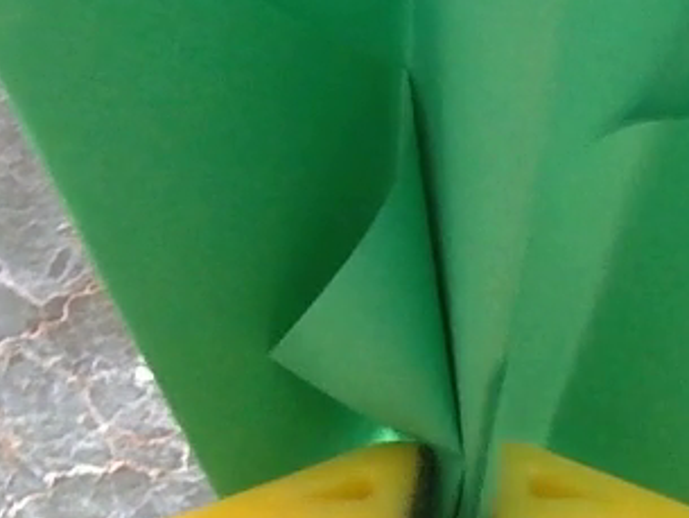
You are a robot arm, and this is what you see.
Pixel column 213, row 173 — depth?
The camera is 3.7 inches from pixel column 213, row 173.
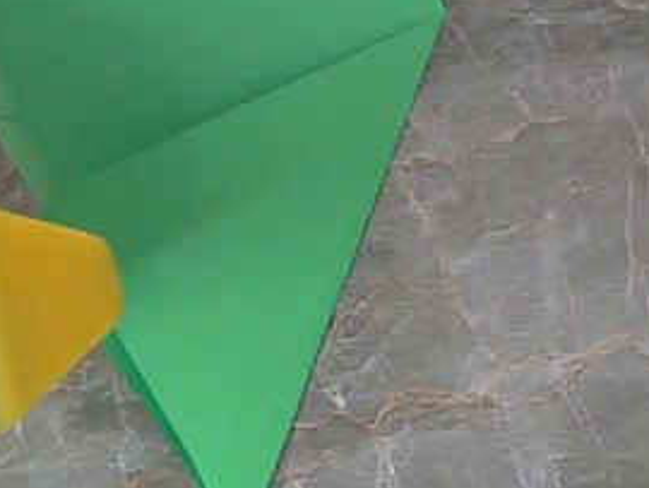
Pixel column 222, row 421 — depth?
The camera is 9.0 inches from pixel column 222, row 421.
